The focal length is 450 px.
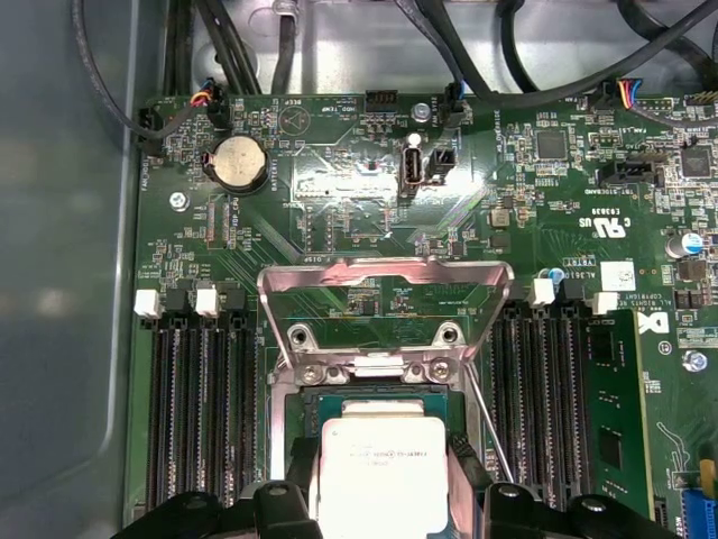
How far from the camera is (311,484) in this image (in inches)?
4.79

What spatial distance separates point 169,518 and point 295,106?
5.76 inches

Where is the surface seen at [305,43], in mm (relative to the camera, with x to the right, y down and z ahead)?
(-23, -103, 197)

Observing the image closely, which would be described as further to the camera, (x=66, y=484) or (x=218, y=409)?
(x=218, y=409)

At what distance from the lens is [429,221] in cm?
17.2

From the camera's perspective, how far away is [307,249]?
0.17m

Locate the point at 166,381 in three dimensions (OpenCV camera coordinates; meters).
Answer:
(-0.068, 0.039, 0.160)

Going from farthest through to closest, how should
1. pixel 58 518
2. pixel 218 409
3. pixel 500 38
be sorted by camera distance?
1. pixel 500 38
2. pixel 218 409
3. pixel 58 518

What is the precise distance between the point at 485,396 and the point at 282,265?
0.09 metres

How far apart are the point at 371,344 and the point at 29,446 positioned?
0.11m

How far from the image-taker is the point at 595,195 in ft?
0.57

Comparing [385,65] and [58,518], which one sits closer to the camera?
[58,518]

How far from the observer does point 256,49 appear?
199 millimetres

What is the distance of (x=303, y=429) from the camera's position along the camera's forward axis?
0.522ft

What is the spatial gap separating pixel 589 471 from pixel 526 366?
0.04 metres

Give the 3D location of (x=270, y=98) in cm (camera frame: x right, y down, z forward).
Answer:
(-3.4, -7.1, 17.8)

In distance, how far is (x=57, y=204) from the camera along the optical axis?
0.13 meters

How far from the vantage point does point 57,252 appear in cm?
12.9

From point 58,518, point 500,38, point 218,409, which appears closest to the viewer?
point 58,518

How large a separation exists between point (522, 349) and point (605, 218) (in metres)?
0.06

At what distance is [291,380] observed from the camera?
161mm
